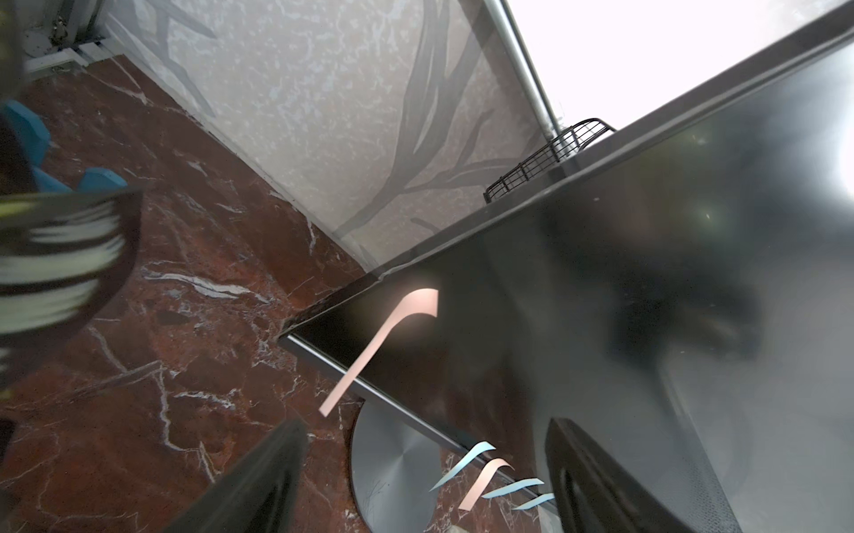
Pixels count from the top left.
From the fingertips, how would one move along the gripper's axes to arrive at the blue strip near <481, 447>? A rough figure will do. Tell me briefly. -> To get to the blue strip near <481, 447>: 54 mm right, 186 mm down and 119 mm forward.
